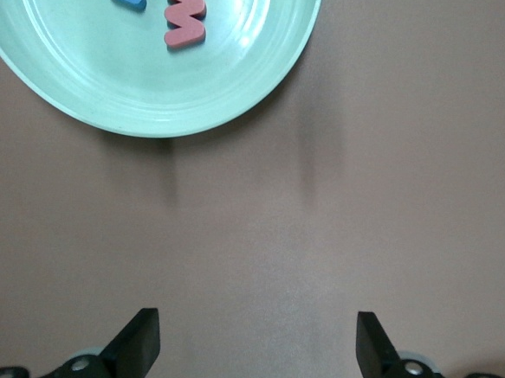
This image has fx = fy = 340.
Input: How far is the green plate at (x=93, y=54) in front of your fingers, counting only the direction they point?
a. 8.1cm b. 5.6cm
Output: b.
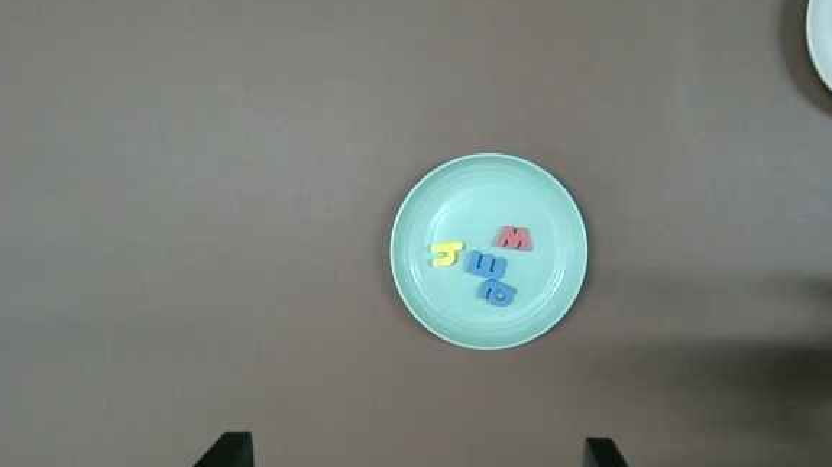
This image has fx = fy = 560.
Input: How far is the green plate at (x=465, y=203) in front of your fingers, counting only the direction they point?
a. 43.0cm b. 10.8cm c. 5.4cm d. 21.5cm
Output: a.
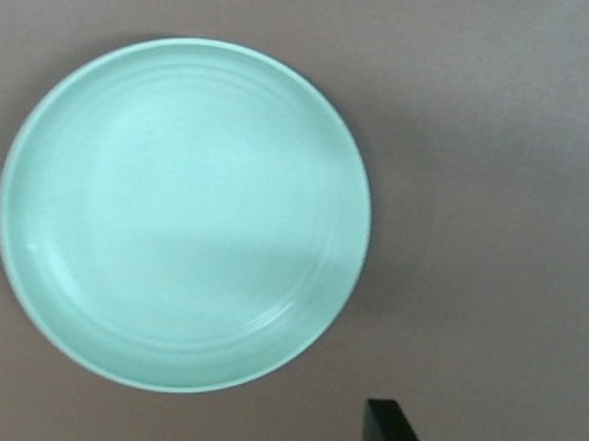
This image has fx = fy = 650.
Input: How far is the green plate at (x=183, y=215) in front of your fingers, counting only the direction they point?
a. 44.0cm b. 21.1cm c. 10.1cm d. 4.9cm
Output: b.
